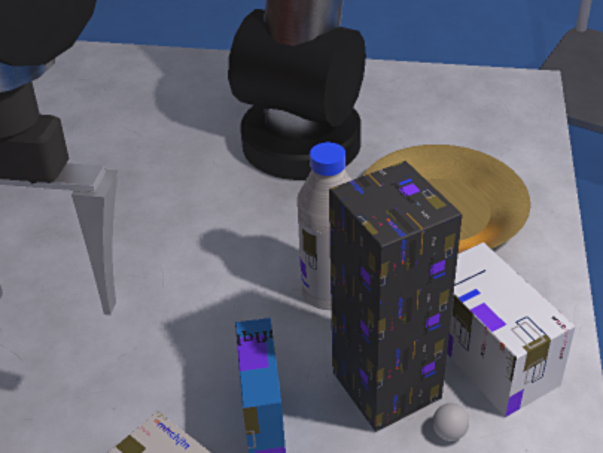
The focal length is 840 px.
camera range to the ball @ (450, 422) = 67.0 cm
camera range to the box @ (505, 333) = 67.0 cm
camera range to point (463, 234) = 86.6 cm
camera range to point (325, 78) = 86.0 cm
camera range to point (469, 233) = 86.7 cm
